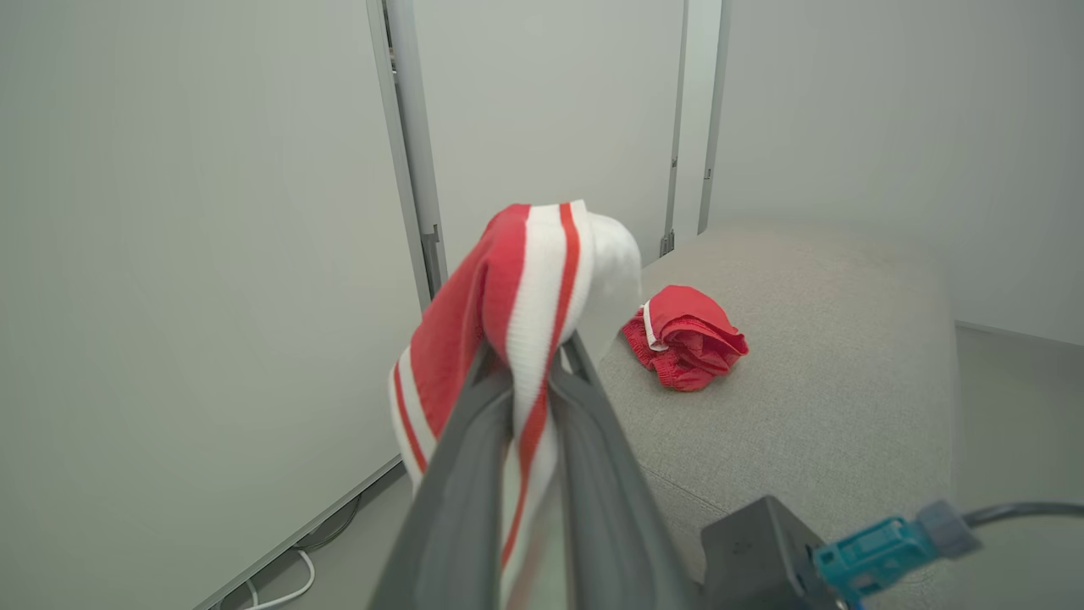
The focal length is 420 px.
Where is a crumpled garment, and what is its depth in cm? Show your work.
Position in the image: (685, 338)
Opposite edges: (653, 371), (718, 305)
Span in pixels = √((718 - 653)² + (371 - 305)²) = 93 px
Real span ≈ 11.9 cm
Depth = focal length · real span / span in pixels = 420 · 11.9 / 93 = 53.7 cm
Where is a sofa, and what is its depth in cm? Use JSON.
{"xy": [831, 357], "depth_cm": 54.4}
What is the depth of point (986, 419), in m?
0.846
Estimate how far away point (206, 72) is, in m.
0.453
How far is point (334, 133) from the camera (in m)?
0.585
